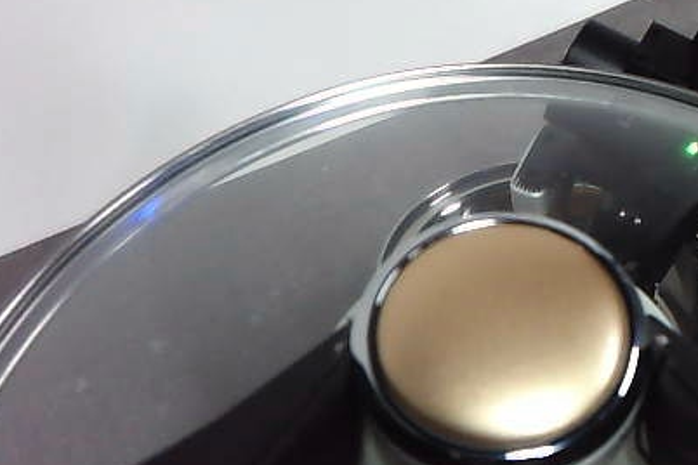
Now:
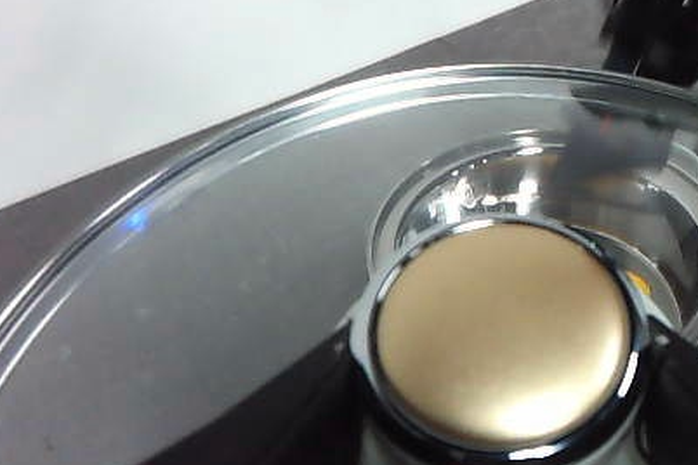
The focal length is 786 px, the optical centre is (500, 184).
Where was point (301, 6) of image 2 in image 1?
[304, 48]
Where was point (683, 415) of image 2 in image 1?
on the gripper
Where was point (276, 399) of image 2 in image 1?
on the gripper
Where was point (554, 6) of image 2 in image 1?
[553, 45]
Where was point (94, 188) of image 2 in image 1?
hidden
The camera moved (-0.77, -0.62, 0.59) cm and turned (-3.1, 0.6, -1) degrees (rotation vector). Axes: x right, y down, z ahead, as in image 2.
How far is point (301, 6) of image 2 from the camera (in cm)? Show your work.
Same point in image 1: (304, 48)
Lens distortion: small
Corrected for the turn = (304, 48) rotated by (3.1, -0.6, 1) degrees = (296, 0)
Parallax in y = 0 - 6 = -6 px, too small to triangulate
Depth ~ 81.0 cm
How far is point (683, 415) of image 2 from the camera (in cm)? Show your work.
Same point in image 1: it moves with the camera, so can't triangulate
Depth ~ 10.0 cm
